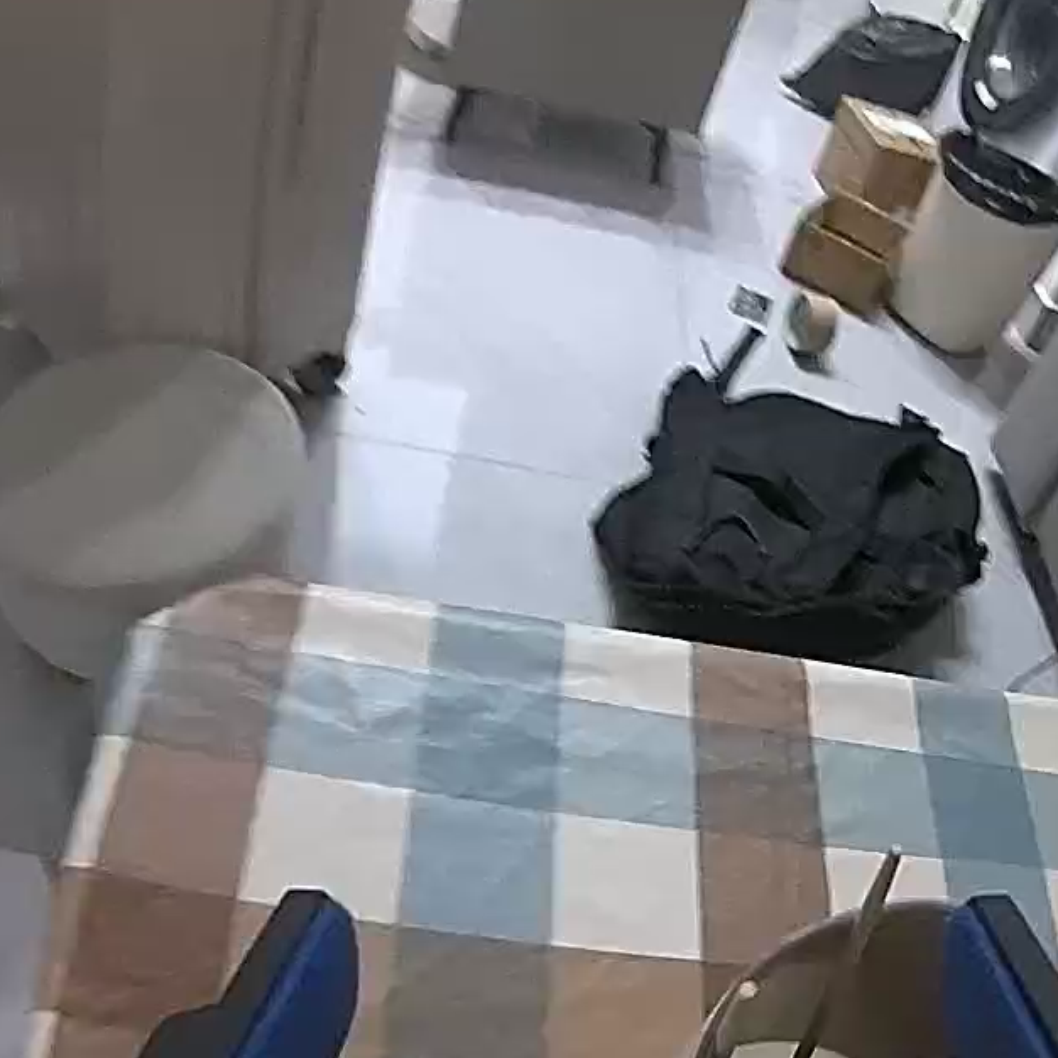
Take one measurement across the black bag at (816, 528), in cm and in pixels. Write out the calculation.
Physical size ≈ 38.0 cm
Edges: (622, 491), (983, 561)
Apparent size = √((983 - 622)² + (561 - 491)²) = 368 px
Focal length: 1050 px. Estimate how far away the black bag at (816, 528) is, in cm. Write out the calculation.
Depth = focal length × physical size / apparent size = 1050 × 38.0 / 368 = 108.4 cm
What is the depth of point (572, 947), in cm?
40.9
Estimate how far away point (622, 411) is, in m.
1.201
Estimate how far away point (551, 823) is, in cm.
44.2
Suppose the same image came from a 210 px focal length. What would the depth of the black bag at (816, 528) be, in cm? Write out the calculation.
Depth = focal length × physical size / apparent size = 210 × 38.0 / 368 = 21.7 cm
